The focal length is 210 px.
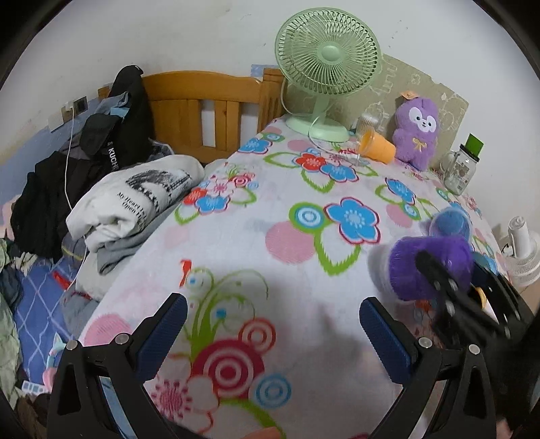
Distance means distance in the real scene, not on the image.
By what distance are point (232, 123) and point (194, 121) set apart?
158 millimetres

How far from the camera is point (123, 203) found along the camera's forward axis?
0.313 m

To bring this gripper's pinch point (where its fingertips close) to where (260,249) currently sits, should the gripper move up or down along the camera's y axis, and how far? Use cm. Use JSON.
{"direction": "up", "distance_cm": 2.0}

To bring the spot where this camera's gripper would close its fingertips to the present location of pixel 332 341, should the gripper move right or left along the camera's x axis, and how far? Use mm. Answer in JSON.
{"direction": "right", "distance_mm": 53}

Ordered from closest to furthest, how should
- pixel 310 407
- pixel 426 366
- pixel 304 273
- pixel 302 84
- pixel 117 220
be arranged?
pixel 426 366
pixel 310 407
pixel 304 273
pixel 117 220
pixel 302 84

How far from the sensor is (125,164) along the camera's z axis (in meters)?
0.593

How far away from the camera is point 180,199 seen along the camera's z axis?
0.458 meters

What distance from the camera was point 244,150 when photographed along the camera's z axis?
1.176 feet

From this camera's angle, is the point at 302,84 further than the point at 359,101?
No

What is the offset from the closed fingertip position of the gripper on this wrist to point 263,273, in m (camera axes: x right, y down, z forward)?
(-0.007, 0.002, 0.066)

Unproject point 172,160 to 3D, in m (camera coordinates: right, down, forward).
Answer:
(-0.285, -0.216, 0.524)

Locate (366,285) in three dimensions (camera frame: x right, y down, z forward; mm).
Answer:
(99, 53, 199)

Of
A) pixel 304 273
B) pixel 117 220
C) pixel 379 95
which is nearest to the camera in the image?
pixel 304 273

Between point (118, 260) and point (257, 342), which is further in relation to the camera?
point (118, 260)

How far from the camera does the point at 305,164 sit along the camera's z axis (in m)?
0.349

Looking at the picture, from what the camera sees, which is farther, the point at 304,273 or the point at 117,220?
the point at 117,220

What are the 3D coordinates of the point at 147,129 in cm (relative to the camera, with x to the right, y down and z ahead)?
(-49.5, -42.2, 64.3)

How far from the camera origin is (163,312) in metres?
0.084

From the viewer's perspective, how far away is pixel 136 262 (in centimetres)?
18.1

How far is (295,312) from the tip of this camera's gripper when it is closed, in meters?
0.058

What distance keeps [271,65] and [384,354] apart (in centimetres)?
68.8

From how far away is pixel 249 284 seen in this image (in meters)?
0.187

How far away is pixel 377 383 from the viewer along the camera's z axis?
0.130 metres

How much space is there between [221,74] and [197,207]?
536 mm

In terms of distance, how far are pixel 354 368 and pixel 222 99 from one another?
0.729 metres

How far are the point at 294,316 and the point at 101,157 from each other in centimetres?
76.9

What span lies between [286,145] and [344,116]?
0.290 meters
